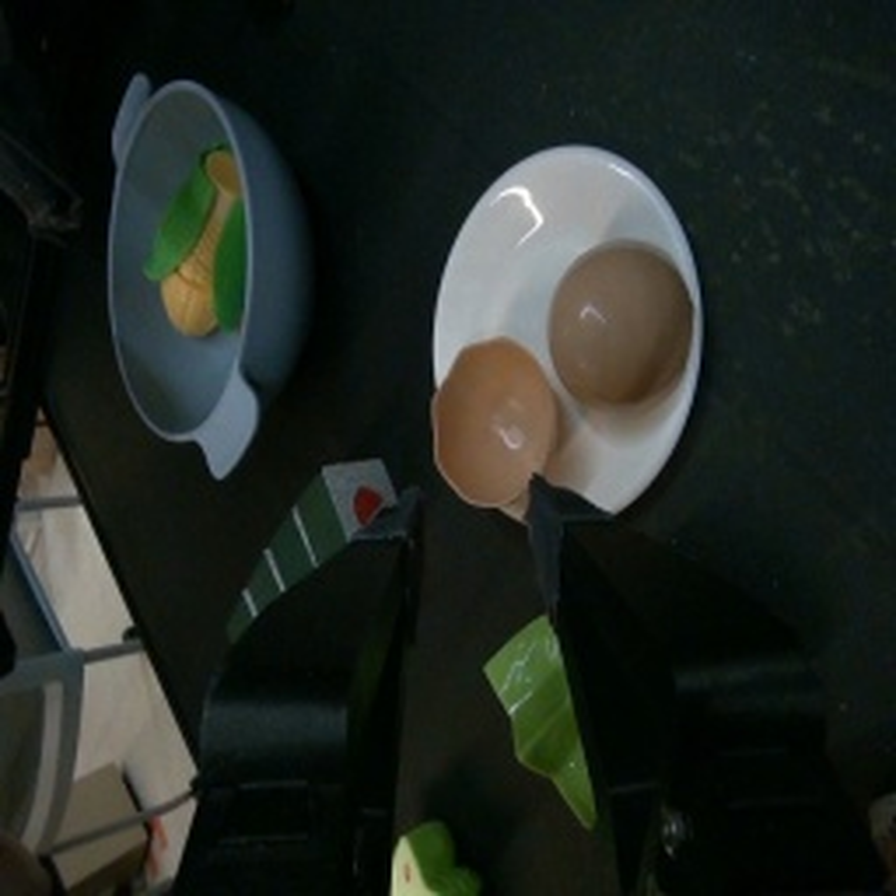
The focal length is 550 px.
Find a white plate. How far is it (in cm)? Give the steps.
Position in the image: (505, 267)
Opposite edges: (453, 253), (694, 374)
Size in the image = sqrt((694 - 453)^2 + (374 - 253)^2) = 270 px
Real size: about 10.3 cm
Depth = focal length * real size / size in the image = 550 * 10.3 / 270 = 21.0 cm
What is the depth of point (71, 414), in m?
0.526
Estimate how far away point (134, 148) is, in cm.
31.6
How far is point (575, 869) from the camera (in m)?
0.208
